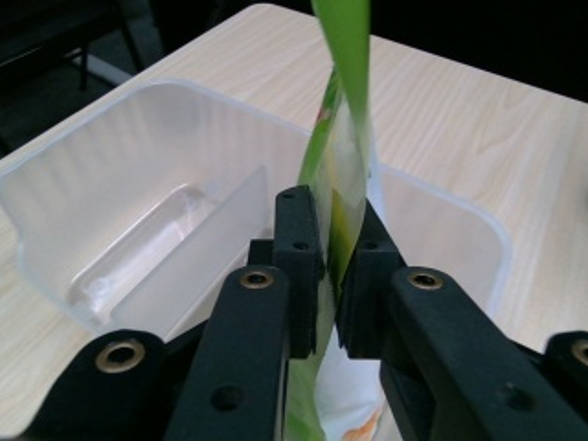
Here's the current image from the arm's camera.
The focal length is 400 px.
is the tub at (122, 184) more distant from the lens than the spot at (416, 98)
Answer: no
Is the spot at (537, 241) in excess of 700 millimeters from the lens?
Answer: no
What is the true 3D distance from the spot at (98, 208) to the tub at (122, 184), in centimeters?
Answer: 2.3 centimeters
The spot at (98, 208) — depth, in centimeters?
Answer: 26.5 centimeters
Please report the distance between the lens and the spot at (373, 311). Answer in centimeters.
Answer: 8.5 centimeters
